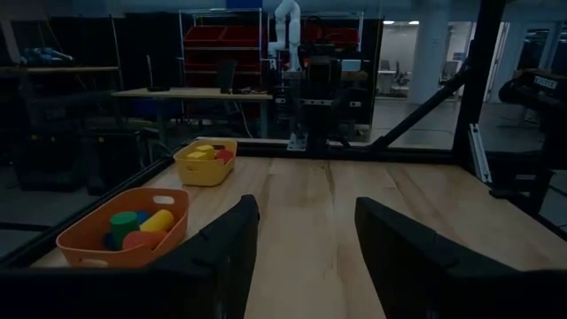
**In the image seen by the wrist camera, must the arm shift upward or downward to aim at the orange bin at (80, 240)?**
down

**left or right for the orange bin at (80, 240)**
left

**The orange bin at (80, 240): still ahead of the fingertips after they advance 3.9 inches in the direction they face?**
yes

